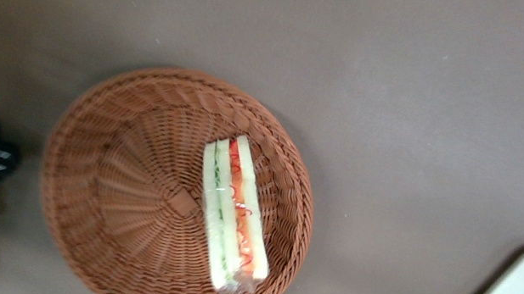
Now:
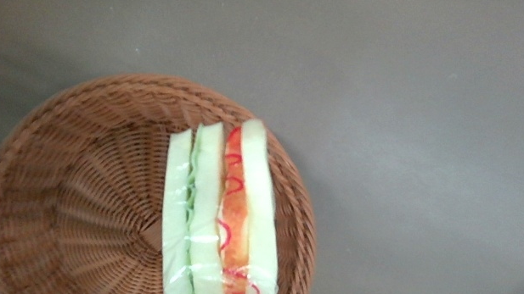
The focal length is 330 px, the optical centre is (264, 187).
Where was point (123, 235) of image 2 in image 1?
[153, 202]
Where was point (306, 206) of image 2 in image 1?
[304, 179]
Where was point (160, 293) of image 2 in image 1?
[186, 250]
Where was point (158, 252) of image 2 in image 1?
[182, 217]
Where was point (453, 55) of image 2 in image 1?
[445, 38]
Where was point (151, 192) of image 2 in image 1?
[175, 167]
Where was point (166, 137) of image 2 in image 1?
[186, 120]
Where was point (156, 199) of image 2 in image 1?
[179, 173]
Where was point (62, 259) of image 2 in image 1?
[104, 222]
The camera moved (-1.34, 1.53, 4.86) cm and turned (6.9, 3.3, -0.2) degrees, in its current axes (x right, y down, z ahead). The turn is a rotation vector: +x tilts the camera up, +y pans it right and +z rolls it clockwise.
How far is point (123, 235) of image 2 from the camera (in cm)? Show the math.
In image 1: (153, 202)
Lens distortion: small
Without the rotation = (153, 202) rotated by (-6.9, -3.3, 0.2) degrees = (130, 243)
Parallax in y = 243 - 235 = 8 px, too small to triangulate
Estimated depth ≈ 31.5 cm
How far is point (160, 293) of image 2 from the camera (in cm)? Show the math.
In image 1: (186, 250)
Lens distortion: small
Without the rotation = (186, 250) rotated by (-6.9, -3.3, 0.2) degrees = (163, 293)
Parallax in x = 163 - 160 = 3 px, too small to triangulate
Estimated depth ≈ 32.6 cm
